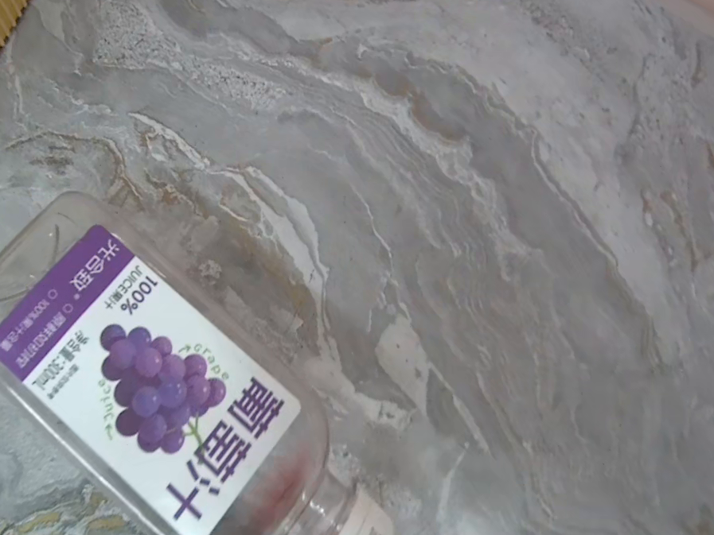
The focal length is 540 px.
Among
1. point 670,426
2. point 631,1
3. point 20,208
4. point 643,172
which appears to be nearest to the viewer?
point 20,208

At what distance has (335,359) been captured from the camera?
21.8 cm

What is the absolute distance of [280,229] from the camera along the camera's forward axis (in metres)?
0.228

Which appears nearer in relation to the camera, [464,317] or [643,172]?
[464,317]

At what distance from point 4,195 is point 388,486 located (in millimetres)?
194

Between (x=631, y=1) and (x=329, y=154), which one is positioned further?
(x=631, y=1)

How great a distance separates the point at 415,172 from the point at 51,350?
163mm

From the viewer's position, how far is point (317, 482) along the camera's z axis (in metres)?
0.169

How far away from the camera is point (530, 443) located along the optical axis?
222mm

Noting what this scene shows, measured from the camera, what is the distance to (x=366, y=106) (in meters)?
0.250

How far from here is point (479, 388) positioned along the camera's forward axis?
0.737ft

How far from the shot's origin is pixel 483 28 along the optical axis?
0.892 feet

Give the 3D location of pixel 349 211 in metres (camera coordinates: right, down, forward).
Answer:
(-0.005, -0.022, 0.235)

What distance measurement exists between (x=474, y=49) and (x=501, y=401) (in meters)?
0.156

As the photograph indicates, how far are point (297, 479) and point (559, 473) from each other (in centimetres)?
11.5

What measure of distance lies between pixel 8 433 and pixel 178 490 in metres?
0.085

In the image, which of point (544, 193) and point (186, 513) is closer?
point (186, 513)

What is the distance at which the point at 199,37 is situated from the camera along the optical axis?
0.807 feet

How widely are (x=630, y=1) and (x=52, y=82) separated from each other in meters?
0.283

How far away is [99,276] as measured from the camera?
0.561 ft

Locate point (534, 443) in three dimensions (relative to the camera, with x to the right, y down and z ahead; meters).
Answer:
(0.070, 0.067, 0.223)

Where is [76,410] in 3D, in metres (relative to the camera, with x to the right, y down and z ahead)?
(-0.090, 0.043, 0.159)

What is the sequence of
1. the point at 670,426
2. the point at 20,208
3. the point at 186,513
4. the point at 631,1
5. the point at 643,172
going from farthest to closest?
the point at 631,1, the point at 643,172, the point at 670,426, the point at 20,208, the point at 186,513
